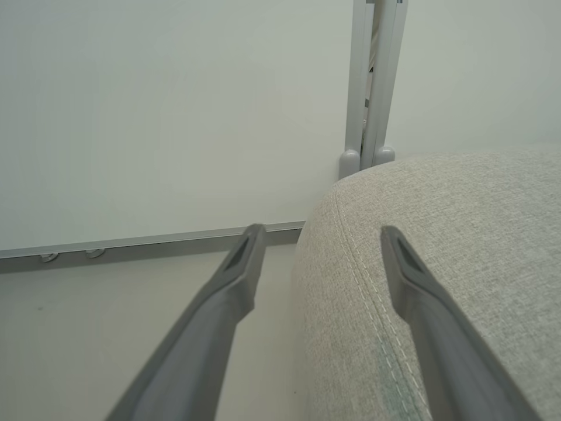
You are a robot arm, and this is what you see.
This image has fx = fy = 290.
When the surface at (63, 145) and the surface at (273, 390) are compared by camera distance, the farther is the surface at (63, 145).
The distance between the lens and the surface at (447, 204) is 7.2in.
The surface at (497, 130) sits 20.6in from the camera.
